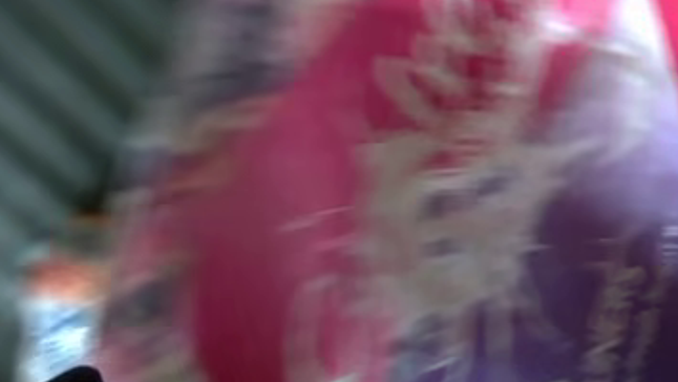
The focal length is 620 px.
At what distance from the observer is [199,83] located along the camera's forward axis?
0.114 metres

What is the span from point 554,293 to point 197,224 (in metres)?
0.061

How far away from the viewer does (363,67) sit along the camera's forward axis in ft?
0.331

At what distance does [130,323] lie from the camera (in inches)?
4.58

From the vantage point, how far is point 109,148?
18.0 centimetres

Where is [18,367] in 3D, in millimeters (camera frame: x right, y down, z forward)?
(-93, 52, 195)

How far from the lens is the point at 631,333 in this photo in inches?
3.62

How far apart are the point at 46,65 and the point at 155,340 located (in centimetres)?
9.3

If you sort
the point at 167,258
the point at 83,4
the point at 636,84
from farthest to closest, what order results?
the point at 83,4 > the point at 167,258 > the point at 636,84

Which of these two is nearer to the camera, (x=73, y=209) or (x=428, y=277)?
(x=428, y=277)

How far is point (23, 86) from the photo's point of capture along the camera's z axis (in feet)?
0.568

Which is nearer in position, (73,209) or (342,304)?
(342,304)

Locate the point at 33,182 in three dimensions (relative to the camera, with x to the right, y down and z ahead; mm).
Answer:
(-83, -2, 182)

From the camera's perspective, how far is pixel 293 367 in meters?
0.102

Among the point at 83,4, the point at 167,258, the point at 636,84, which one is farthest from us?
the point at 83,4

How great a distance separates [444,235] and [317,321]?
0.081ft

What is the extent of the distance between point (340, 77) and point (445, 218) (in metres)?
0.029

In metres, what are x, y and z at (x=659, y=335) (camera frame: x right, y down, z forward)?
(0.050, 0.023, 0.092)

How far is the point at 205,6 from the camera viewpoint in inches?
4.52

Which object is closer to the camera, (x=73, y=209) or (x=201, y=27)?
(x=201, y=27)

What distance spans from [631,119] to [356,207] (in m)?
0.045

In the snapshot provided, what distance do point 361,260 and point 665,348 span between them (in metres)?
0.050

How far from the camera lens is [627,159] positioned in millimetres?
91
